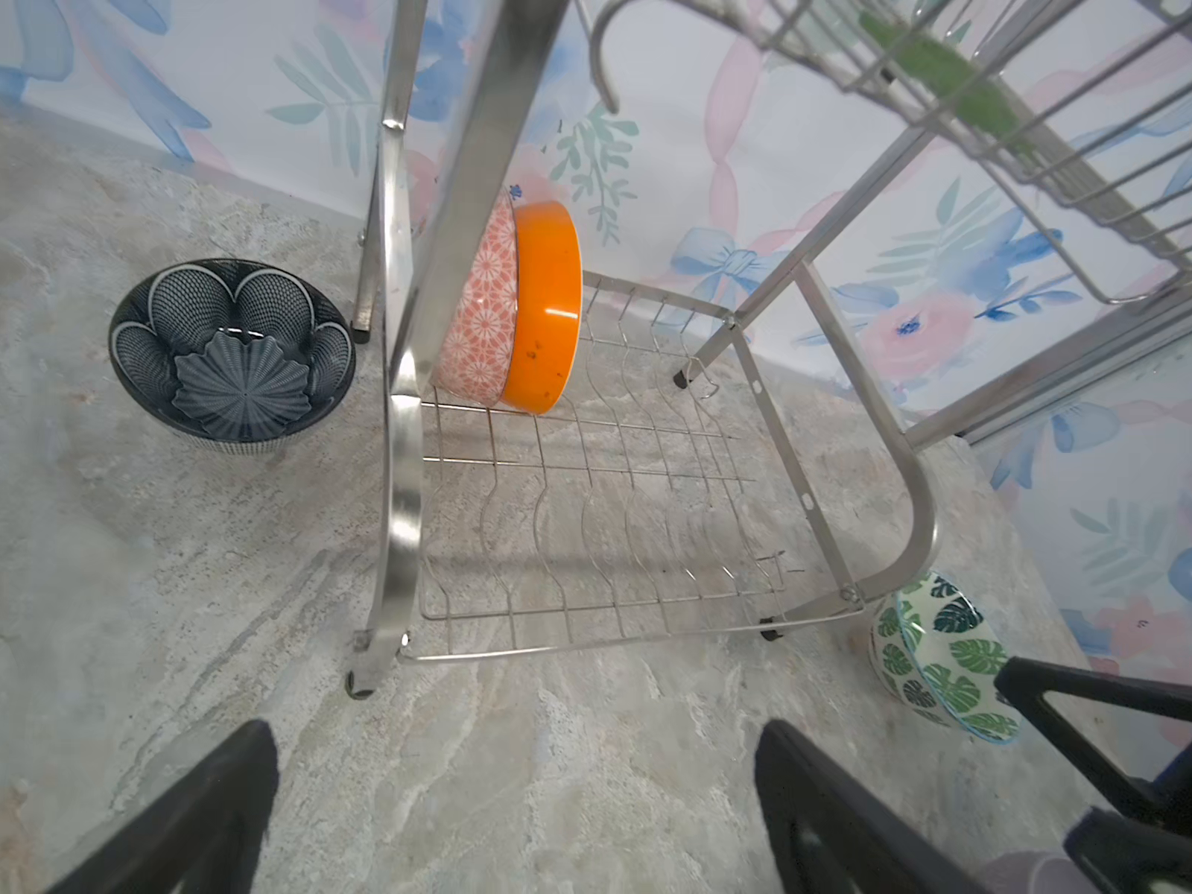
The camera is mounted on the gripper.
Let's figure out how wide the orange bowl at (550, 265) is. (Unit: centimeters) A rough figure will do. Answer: 3 cm
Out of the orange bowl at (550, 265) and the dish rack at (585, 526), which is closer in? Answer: the orange bowl
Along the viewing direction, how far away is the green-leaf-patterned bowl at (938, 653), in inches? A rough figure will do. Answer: 17 in
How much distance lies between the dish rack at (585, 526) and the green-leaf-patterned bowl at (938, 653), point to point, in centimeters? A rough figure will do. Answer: 34 cm
